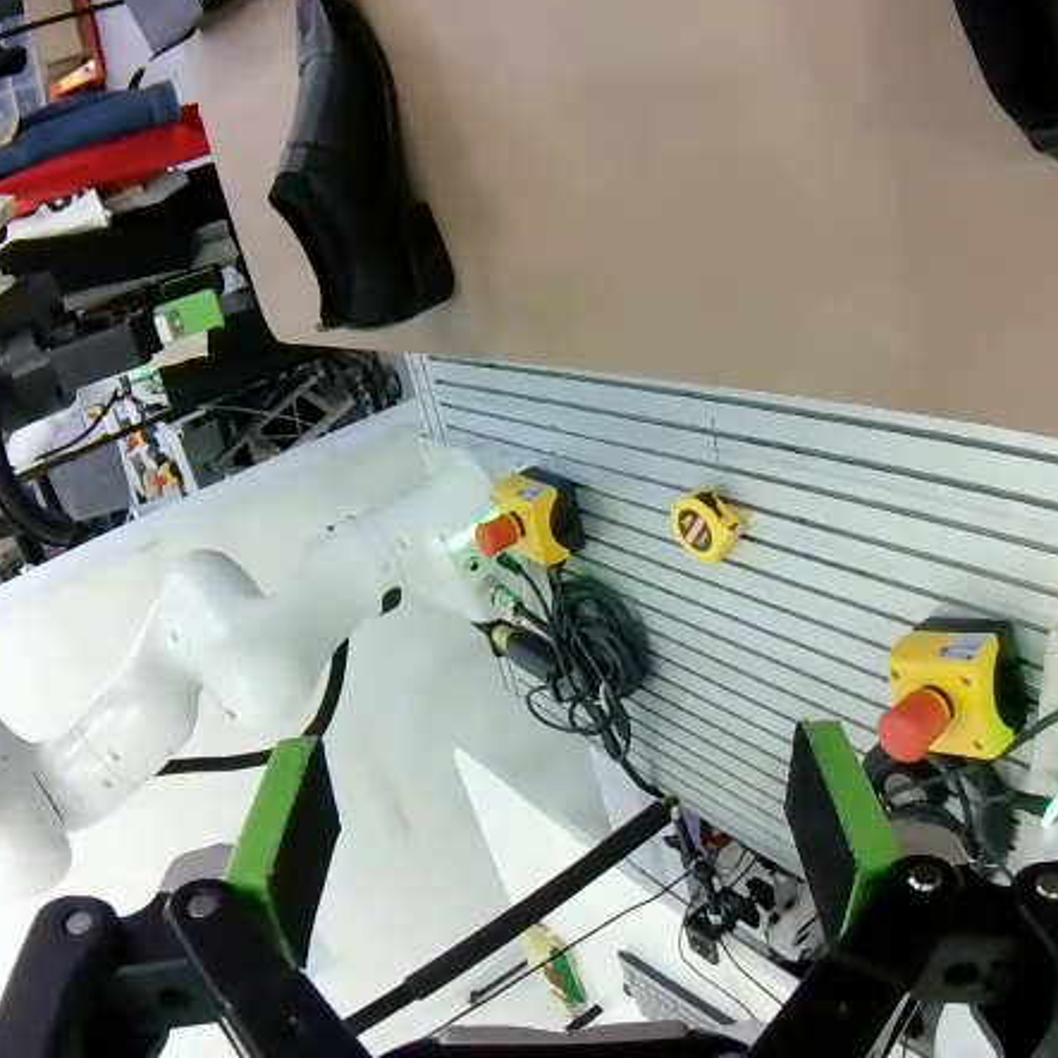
**Question:** Quick one: depth of the black shoe seen at [368, 235]? A rough figure will do.
**Answer:** Approx. 23 inches

**Question:** With the gripper opened to 1.2 inches, will the yellow tape measure fit between the fingers?
**Answer:** No

**Question:** From where this photo was taken, how far away is the yellow tape measure? A rough figure will do.
**Answer:** Approx. 28 inches

